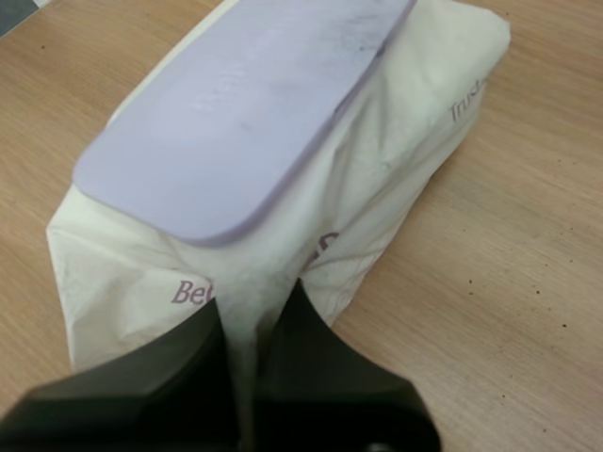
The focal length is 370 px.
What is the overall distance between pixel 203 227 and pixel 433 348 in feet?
0.36

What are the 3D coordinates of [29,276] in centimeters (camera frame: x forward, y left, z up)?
(17.7, 13.6, -2.5)

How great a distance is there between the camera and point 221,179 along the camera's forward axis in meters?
0.10

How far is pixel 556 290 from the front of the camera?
0.513ft

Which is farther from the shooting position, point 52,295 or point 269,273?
point 52,295

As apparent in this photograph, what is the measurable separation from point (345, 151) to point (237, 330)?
0.06 metres

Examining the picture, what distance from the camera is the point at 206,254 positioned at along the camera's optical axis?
0.308ft

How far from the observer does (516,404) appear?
0.14 meters

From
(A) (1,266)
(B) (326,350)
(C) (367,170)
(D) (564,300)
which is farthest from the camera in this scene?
(A) (1,266)

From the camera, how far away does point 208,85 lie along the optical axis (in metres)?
0.11

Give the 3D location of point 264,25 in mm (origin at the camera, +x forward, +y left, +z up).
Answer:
(122, 15, 66)

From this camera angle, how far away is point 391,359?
0.493ft

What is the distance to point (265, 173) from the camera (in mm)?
95

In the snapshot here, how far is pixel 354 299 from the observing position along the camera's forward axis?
161 millimetres

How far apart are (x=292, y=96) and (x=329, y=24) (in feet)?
0.11

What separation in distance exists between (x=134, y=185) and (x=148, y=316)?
0.05 metres

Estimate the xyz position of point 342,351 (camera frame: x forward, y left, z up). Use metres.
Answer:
(0.075, -0.007, -0.026)

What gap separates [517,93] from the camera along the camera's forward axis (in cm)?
20.0

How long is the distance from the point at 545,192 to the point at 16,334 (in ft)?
0.84

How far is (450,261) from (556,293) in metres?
0.04

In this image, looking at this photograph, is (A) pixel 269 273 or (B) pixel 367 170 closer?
(A) pixel 269 273

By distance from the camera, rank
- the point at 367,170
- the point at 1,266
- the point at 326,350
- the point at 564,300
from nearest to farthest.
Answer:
the point at 326,350 → the point at 367,170 → the point at 564,300 → the point at 1,266

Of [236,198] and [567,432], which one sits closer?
[236,198]
